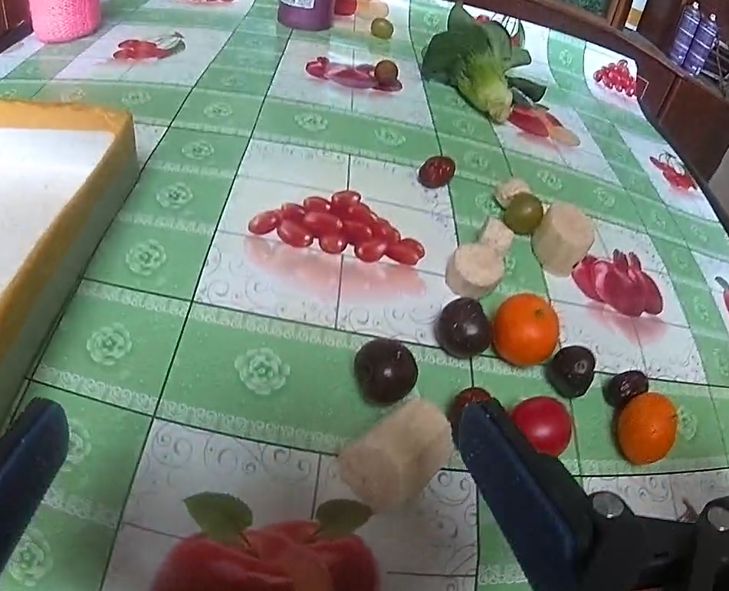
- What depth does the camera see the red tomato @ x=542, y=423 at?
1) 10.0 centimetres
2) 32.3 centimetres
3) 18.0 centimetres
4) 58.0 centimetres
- 3
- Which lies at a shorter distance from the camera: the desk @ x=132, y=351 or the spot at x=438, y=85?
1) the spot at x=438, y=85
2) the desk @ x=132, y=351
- 2
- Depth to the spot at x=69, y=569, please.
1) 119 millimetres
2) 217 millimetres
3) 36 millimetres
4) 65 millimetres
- 1
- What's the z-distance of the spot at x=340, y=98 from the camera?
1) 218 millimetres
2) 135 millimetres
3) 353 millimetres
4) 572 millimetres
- 3
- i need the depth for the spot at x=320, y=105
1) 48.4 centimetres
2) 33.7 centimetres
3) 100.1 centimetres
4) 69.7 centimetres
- 2
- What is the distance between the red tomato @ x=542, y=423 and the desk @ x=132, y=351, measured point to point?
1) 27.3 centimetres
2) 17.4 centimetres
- 2
